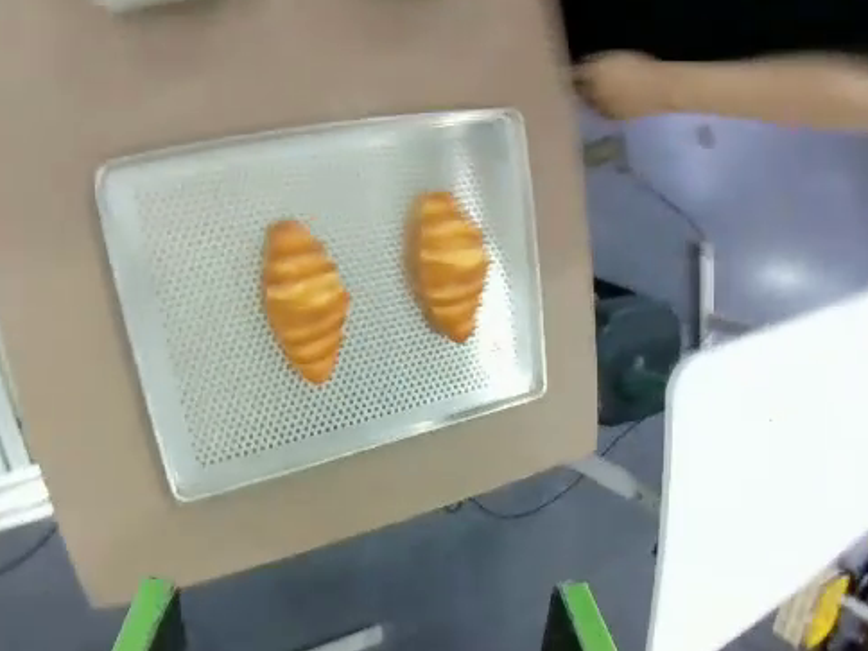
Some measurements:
Claim one: the golden croissant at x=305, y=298 is longer than the perforated metal tray at x=185, y=212. Claim two: the golden croissant is shorter than the perforated metal tray at x=185, y=212. Which one can be accepted, claim two or claim one?
claim two
To describe the golden croissant compared to the perforated metal tray at x=185, y=212 in real life, which word is accurate, bigger or smaller?
smaller
